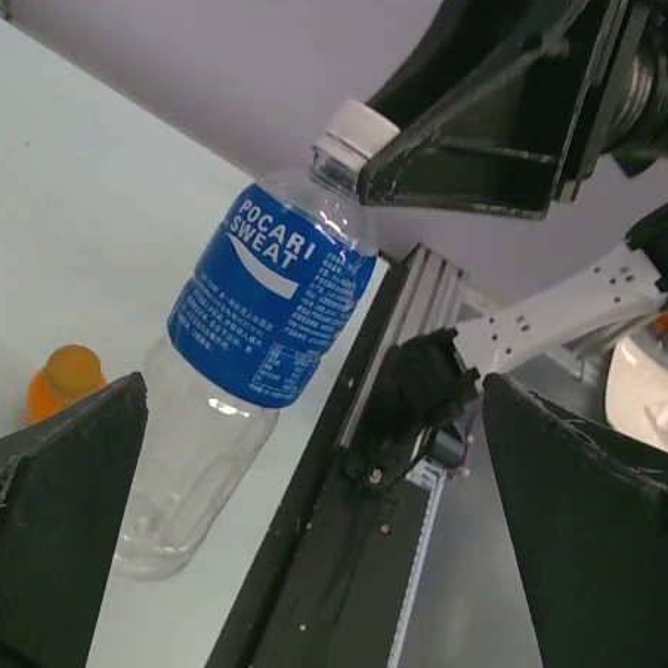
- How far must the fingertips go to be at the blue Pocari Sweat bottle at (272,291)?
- roughly 63 millimeters
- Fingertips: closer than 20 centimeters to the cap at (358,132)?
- yep
